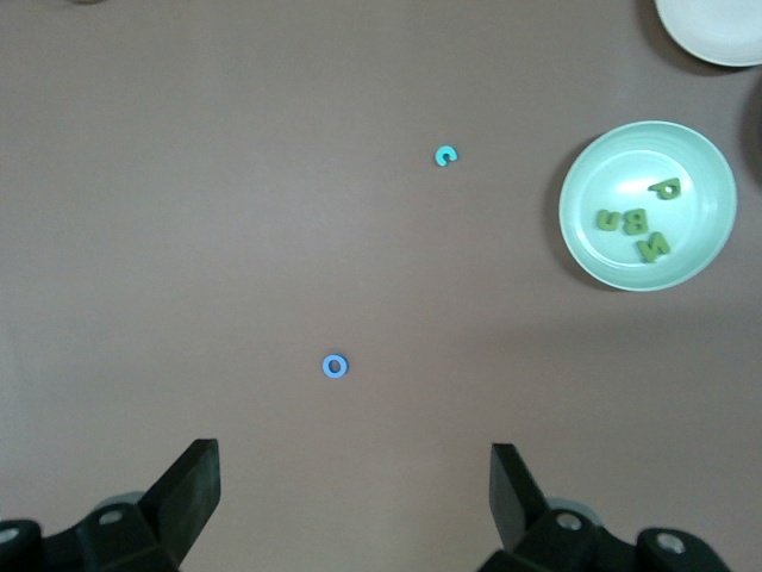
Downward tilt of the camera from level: 81 deg
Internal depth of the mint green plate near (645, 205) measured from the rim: 2 centimetres
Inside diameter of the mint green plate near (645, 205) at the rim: 19 centimetres
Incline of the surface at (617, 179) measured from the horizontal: 2 deg
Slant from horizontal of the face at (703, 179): 32 deg
